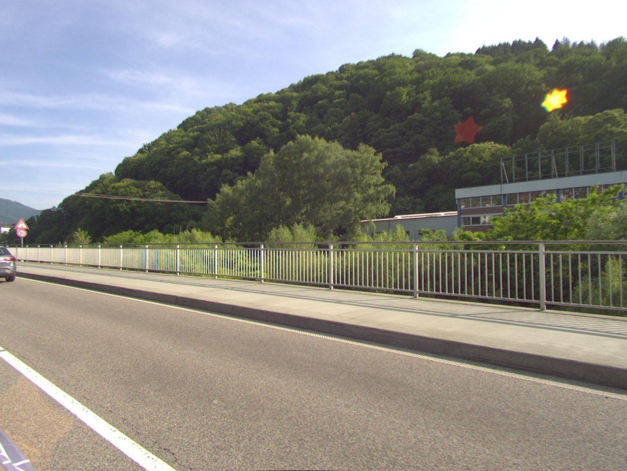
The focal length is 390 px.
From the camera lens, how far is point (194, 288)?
35.4 feet

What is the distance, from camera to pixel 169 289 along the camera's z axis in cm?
1101

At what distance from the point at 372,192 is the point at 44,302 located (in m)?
72.7

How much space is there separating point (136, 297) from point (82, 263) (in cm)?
1264

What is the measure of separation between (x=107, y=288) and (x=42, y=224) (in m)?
22.4

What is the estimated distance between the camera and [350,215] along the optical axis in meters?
78.7

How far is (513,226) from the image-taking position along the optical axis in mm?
29155

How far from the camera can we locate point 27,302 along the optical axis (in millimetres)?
9794

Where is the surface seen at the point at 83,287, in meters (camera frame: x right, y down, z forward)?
(-7.57, 1.67, 12.64)

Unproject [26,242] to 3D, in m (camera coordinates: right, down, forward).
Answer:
(-21.40, 0.52, 28.41)

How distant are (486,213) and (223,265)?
49.3m

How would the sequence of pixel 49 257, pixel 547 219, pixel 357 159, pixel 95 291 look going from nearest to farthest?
pixel 95 291
pixel 49 257
pixel 547 219
pixel 357 159

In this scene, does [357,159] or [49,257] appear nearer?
[49,257]

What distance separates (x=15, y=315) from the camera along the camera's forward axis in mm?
7939

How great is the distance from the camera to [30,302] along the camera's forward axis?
982cm

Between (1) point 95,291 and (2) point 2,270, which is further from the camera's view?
(2) point 2,270

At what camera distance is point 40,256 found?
24.8m

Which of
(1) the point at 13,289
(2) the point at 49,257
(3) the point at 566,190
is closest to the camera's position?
(1) the point at 13,289

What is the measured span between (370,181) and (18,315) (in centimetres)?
7524

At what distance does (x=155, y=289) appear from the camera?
10577mm

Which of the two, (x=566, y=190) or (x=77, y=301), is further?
(x=566, y=190)

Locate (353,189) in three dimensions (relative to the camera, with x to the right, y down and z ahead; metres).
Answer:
(8.02, -9.07, 79.30)

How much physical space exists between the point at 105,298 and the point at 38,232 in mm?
23657
